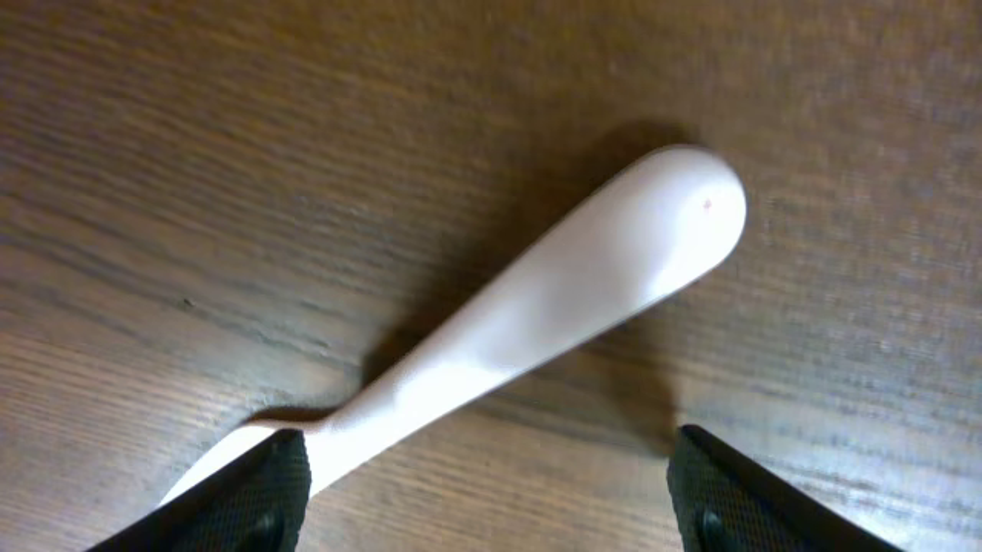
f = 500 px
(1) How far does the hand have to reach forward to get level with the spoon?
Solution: 0.006 m
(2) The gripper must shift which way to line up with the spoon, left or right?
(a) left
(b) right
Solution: (b)
